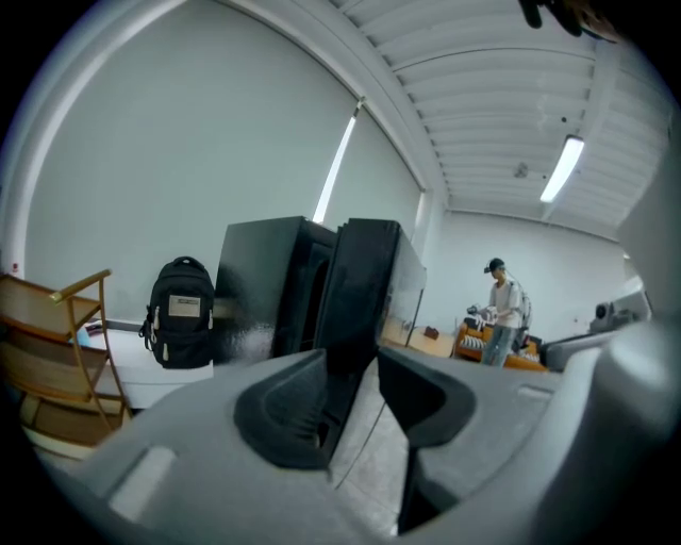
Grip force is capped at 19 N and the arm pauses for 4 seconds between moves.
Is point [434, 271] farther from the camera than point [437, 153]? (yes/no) Yes.
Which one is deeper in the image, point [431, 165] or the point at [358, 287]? Point [431, 165].
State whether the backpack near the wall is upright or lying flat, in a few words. Standing upright
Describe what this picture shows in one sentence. A fisheye view past a gripper's dark jaws shows a room with a black backpack, a wooden-framed chair, large dark box-like objects and a person in a cap standing in the background.
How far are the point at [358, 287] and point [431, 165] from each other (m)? 2.62 metres.
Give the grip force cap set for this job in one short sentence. The grip force is capped at 19 N.
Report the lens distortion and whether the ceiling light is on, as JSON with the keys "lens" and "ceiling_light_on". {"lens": "fisheye", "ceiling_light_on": true}
